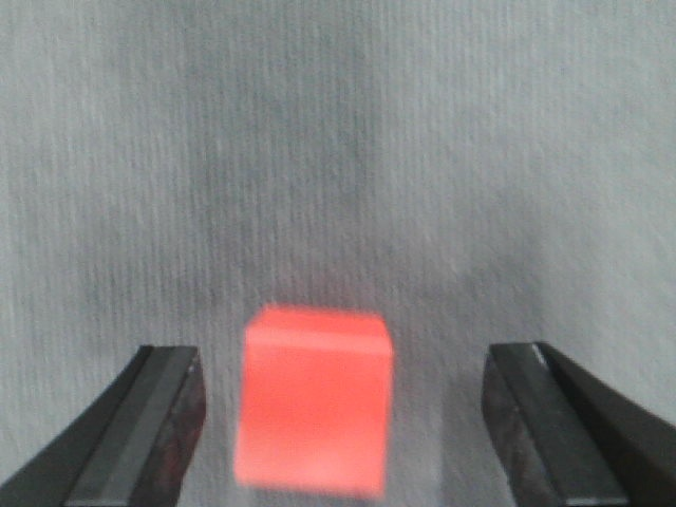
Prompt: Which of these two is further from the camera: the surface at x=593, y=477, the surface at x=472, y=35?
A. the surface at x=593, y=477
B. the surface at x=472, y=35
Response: B

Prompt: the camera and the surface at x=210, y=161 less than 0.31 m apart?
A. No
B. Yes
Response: B

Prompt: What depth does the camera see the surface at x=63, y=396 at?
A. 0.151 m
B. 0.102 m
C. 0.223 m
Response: A

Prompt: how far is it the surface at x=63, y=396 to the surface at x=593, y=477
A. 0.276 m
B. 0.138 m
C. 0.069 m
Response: B

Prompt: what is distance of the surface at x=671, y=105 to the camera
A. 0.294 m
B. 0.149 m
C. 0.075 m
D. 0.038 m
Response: B

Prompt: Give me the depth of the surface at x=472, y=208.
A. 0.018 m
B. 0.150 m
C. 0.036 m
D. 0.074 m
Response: B

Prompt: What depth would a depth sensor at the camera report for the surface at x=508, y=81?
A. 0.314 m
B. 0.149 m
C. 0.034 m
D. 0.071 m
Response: B

